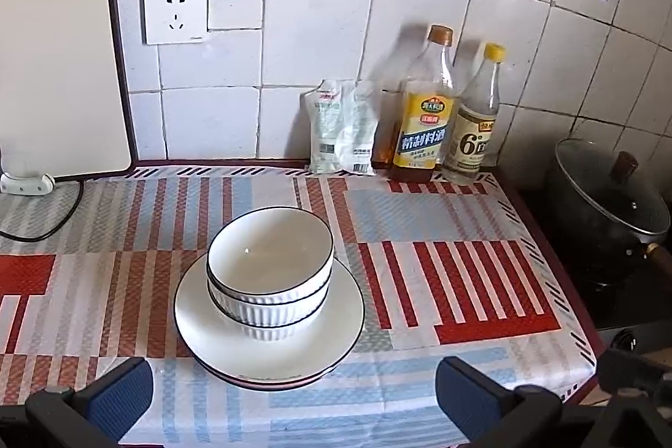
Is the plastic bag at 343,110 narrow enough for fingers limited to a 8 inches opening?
Yes.

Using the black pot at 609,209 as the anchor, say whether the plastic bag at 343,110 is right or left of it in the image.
Left.

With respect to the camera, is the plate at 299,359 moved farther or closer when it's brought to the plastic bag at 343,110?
Farther.

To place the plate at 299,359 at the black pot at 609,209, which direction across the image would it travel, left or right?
Right.

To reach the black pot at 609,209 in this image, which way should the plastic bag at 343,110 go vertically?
Down.

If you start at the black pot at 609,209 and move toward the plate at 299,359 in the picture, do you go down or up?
Down.

